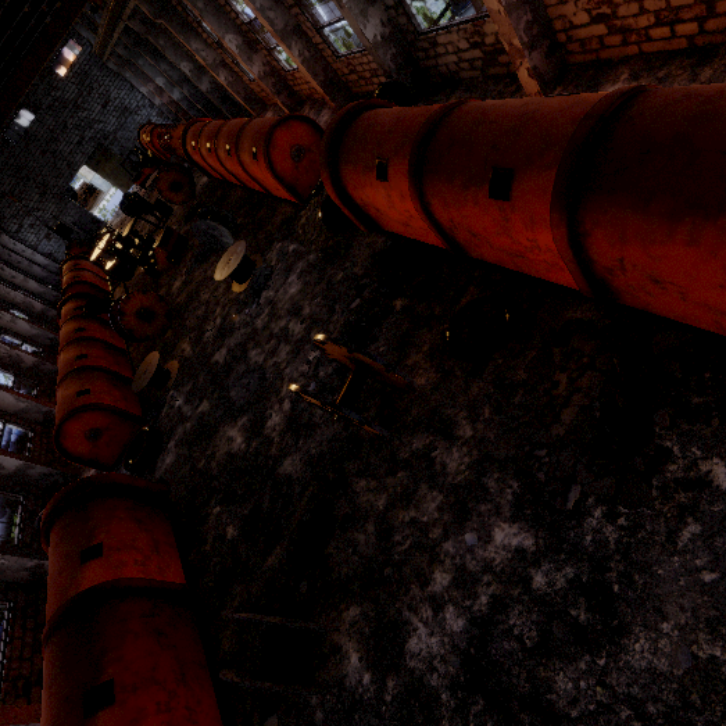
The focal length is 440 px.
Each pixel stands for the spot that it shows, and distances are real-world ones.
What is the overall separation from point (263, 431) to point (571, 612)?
749 centimetres

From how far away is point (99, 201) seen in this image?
56042mm

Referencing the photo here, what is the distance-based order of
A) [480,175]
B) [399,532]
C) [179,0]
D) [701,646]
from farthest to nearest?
[179,0] → [399,532] → [480,175] → [701,646]

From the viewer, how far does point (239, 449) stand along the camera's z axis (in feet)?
35.3

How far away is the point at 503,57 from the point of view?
1008 cm

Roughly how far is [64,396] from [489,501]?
14349 mm

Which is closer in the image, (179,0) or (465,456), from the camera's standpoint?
(465,456)

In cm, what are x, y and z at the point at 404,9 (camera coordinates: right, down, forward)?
(101, -851, 1082)

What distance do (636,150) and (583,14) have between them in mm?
5429

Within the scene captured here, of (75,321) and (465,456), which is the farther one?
(75,321)

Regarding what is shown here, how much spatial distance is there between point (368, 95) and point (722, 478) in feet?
48.9

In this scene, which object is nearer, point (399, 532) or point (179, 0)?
point (399, 532)

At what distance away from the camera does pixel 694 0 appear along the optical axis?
6707 millimetres

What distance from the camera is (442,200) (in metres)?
7.24

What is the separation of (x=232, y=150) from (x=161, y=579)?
13921mm

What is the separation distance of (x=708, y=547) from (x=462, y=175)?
217 inches

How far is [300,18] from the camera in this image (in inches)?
554

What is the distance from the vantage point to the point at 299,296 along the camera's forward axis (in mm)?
12100

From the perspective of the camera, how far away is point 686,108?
4.35 metres

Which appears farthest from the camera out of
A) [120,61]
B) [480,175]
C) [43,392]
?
[120,61]

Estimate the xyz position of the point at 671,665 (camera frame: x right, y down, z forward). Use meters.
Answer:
(2.96, 2.91, 4.21)

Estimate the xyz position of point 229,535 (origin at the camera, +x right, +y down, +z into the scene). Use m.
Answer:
(-2.82, 3.66, 9.37)

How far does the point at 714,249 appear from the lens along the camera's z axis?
4.15 metres
